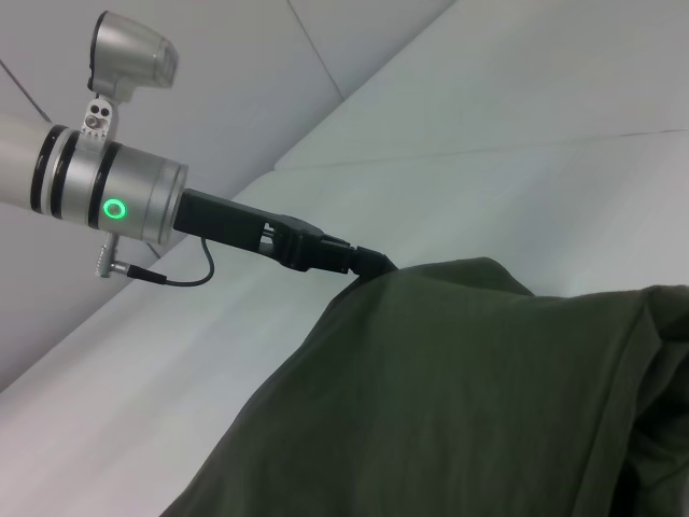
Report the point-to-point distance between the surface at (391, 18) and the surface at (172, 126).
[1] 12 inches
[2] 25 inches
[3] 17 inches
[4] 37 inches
[3] 17 inches
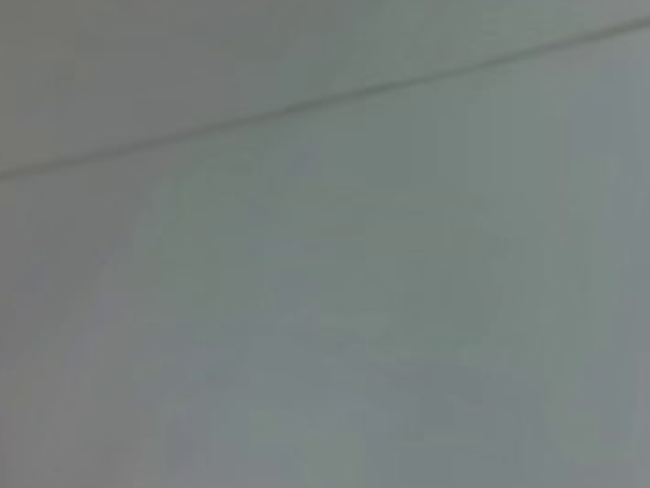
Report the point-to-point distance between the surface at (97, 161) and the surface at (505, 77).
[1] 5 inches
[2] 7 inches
[2] 7 inches
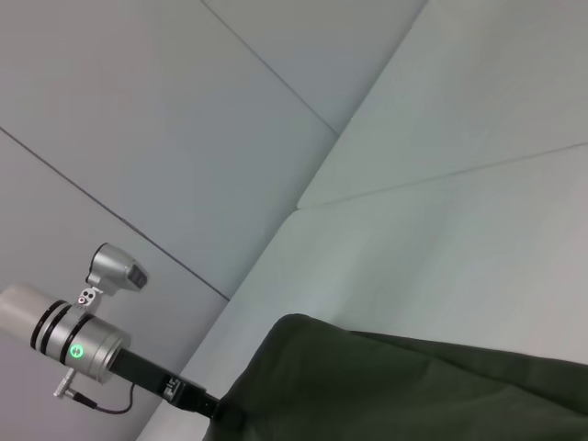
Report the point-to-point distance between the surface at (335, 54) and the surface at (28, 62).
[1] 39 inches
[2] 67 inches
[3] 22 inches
[3] 22 inches
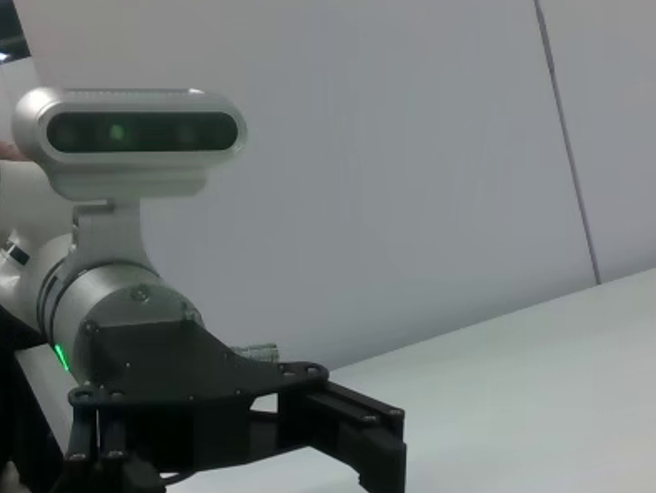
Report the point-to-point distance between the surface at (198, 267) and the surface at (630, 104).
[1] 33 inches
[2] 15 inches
[2] 15 inches
